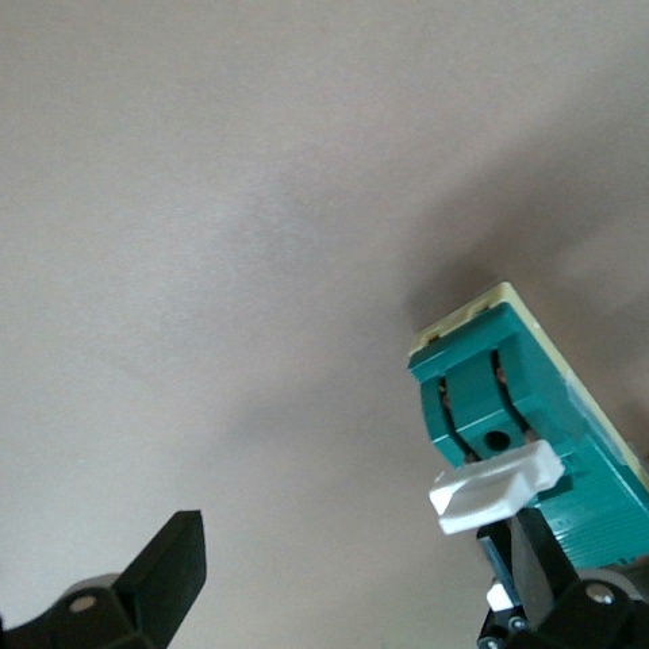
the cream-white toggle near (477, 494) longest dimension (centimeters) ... 4
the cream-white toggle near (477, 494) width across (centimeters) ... 2
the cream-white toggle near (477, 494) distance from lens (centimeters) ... 15
